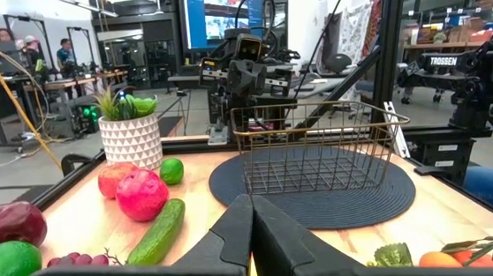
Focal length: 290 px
> Suppose the dark maroon apple is pushed on its right side, camera view. Does it slide toward the lime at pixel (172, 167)?
no
> To make the cucumber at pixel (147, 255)'s bounding box enclose the dark maroon apple as well, do you extend it on the right or left side?
left
> On which side should I place a label so it stays clear of the cucumber, left or right?
right
> If this photo were rotated 180 degrees, which would then sit nearer the top edge, the cucumber or the lime?
the cucumber
> If the robot was trying to centre the lime, did its aim overshoot to the left?
no
